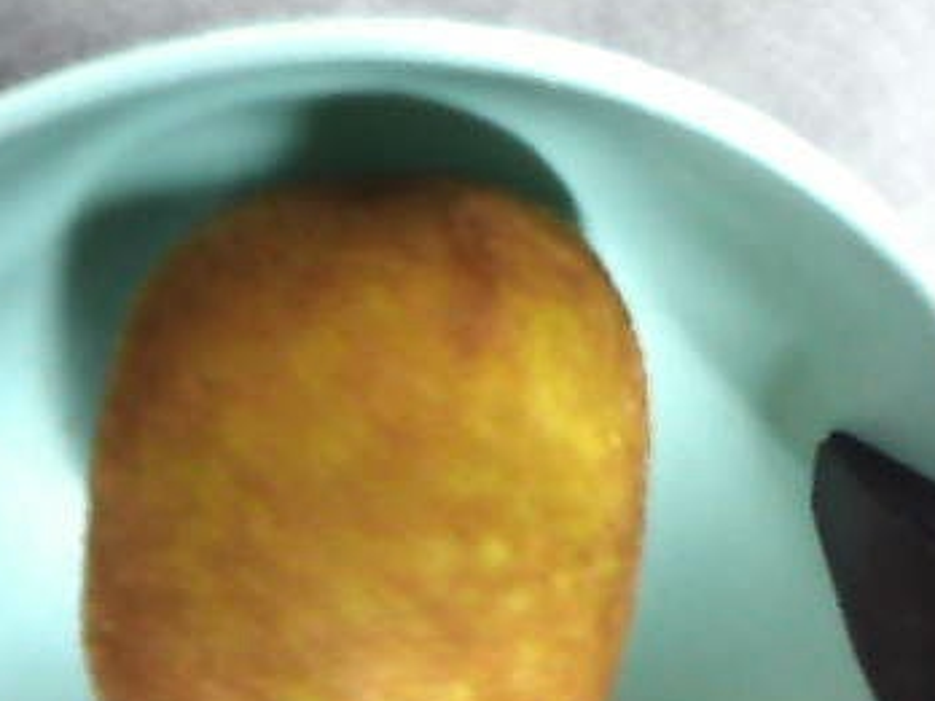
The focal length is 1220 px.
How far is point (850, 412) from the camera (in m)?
0.125
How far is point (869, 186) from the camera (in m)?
0.161
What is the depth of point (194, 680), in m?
0.112
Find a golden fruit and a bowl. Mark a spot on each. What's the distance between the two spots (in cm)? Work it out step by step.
Golden fruit: at (364, 490), depth ≈ 11.1 cm
Bowl: at (767, 208), depth ≈ 12.2 cm
Difference in the image plane ≈ 4.8 cm
Depth difference = 12.2 - 11.1 = 1.1 cm
Straight-line distance = √(difference in the image plane² + depth difference²) = √(4.8² + 1.1²) = 4.9 cm
